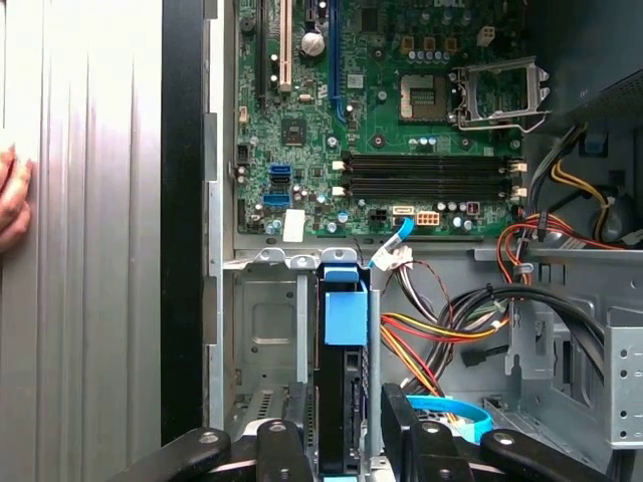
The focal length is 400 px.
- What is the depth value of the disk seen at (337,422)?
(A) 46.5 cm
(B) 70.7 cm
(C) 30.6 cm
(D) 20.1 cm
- D
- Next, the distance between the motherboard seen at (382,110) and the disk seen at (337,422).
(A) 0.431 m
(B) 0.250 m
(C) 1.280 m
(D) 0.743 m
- B
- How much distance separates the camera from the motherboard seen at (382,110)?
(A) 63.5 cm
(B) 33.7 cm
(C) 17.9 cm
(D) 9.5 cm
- B
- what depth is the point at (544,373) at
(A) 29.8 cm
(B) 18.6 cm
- A
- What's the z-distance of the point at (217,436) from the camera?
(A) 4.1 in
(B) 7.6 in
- A
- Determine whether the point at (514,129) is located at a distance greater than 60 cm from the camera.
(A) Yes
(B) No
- B
